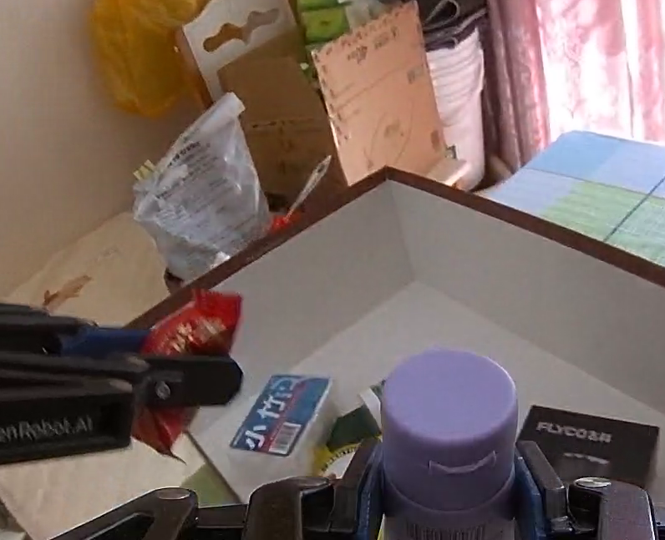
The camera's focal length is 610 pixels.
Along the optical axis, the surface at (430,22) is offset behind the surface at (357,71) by twenty-three centimetres.
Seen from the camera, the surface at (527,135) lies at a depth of one hundred sixty-five centimetres.
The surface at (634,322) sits thirty-four centimetres from the camera.
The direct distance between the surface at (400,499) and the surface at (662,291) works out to twenty-six centimetres.
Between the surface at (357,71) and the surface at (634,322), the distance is ninety-six centimetres.
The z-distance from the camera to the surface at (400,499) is eleven centimetres.
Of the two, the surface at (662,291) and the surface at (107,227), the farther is the surface at (107,227).
